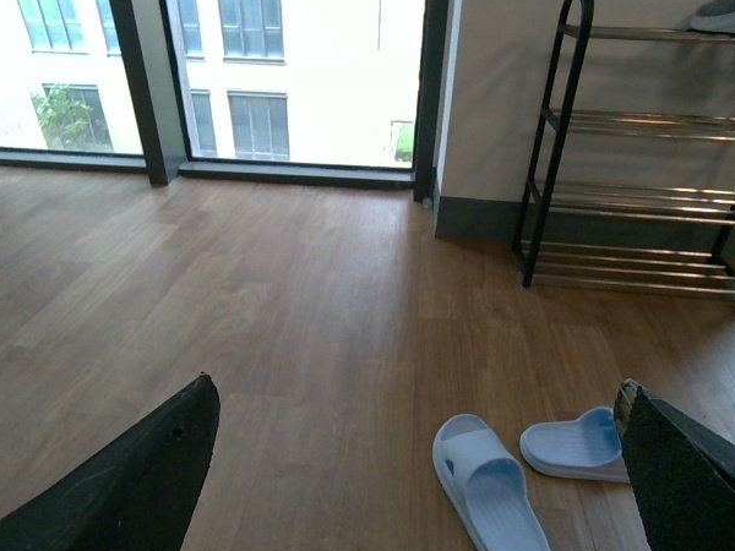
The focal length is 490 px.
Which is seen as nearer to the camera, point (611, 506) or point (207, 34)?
point (611, 506)

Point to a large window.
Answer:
(223, 63)

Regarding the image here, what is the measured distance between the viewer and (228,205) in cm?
146.3

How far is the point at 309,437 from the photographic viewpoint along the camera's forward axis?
726mm

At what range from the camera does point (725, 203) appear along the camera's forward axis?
1.111 m

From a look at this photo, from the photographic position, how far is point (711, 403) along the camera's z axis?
2.587 feet

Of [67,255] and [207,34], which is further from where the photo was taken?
[207,34]

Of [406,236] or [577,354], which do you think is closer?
[577,354]

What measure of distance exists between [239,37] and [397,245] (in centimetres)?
87.0

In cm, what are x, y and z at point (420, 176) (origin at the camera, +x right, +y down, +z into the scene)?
(15.7, -29.0, 145.3)

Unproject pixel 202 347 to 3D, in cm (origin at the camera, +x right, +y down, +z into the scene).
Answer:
(-30.6, 13.3, 90.5)

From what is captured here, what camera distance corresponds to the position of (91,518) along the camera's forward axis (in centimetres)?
6.2

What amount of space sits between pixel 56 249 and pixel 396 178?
0.975 meters

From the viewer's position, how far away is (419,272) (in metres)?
1.143

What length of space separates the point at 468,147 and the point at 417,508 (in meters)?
0.805

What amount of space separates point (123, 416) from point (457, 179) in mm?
860

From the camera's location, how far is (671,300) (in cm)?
103.8

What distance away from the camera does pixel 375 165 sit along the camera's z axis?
5.538 feet
